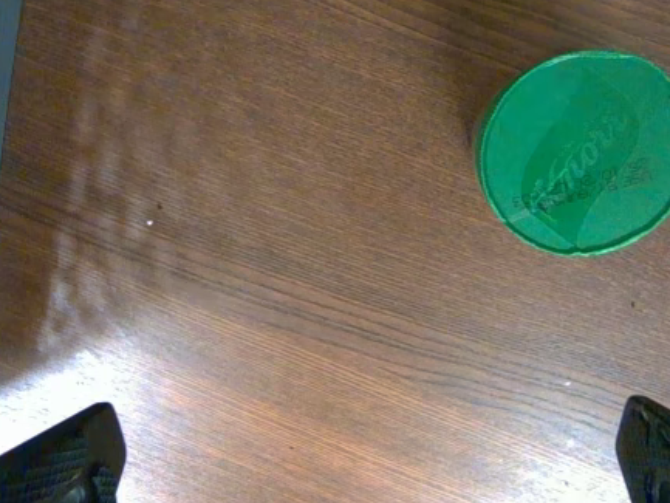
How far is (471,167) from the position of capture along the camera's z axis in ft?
0.80

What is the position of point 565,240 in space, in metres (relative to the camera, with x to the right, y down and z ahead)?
(0.076, -0.004, 0.161)

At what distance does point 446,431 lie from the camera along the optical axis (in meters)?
0.28

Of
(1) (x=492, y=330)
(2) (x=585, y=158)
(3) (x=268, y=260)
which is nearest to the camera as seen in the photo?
(2) (x=585, y=158)

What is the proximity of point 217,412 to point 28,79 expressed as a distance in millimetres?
219

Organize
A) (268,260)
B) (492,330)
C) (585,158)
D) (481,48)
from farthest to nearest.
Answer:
(268,260) → (492,330) → (481,48) → (585,158)

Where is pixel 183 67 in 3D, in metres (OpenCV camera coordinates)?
(-0.078, -0.095, 0.265)

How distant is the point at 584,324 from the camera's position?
0.816 ft

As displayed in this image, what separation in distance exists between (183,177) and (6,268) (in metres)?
0.14

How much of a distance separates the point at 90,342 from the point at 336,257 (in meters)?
0.17

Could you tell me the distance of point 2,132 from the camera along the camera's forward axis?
29.7 cm

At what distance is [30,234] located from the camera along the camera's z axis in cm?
31.5

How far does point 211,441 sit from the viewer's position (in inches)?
12.80

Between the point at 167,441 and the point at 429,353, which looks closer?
the point at 429,353

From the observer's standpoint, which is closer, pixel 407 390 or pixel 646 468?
pixel 646 468

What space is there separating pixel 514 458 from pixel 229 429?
0.565ft

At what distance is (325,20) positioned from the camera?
0.793ft

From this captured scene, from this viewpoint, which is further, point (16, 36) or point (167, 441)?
point (167, 441)

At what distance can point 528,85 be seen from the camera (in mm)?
151

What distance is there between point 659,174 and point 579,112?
0.03m

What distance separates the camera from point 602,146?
0.15 meters

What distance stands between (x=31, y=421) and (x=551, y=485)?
1.113ft

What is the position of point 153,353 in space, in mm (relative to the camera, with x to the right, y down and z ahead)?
(-110, 63, 317)
